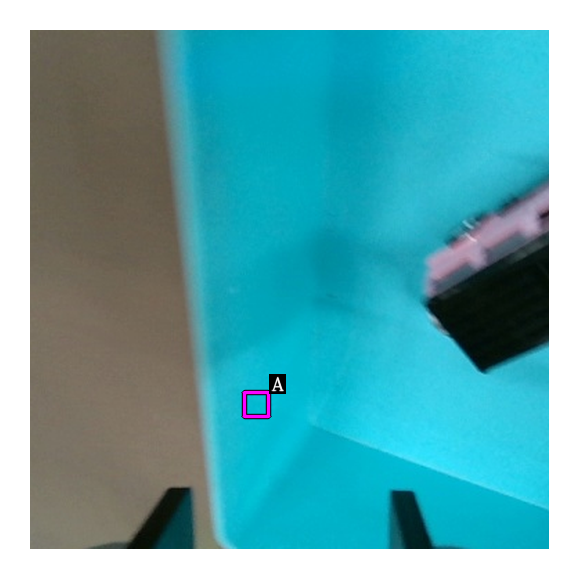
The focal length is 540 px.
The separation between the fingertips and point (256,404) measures 0.119 m.
